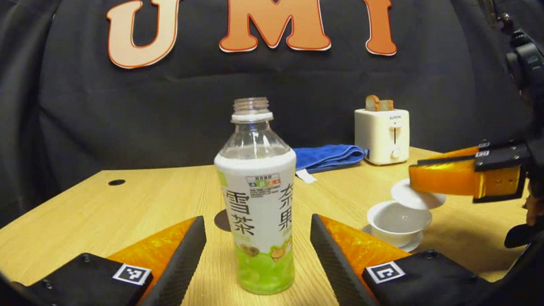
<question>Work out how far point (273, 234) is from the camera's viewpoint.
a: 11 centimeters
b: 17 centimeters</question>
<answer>b: 17 centimeters</answer>
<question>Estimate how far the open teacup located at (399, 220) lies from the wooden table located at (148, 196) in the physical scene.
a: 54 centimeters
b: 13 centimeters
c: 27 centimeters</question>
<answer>a: 54 centimeters</answer>
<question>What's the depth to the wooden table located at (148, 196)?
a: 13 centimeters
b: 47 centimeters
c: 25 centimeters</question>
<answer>b: 47 centimeters</answer>
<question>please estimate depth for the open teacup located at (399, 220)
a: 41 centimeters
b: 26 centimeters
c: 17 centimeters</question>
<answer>b: 26 centimeters</answer>
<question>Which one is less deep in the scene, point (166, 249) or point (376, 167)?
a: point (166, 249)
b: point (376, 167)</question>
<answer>a: point (166, 249)</answer>
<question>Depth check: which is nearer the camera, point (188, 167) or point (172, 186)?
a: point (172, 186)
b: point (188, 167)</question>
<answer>a: point (172, 186)</answer>
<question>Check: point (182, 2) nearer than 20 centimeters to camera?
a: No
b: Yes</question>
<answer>a: No</answer>
